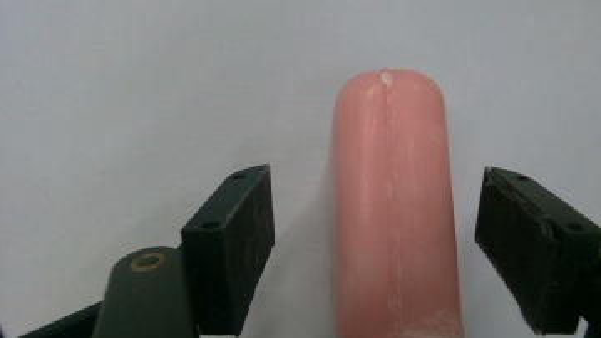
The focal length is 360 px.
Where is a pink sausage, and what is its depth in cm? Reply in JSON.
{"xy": [395, 281], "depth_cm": 8.2}
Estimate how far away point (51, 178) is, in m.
0.132
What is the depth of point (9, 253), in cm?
12.5
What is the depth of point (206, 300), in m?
0.075
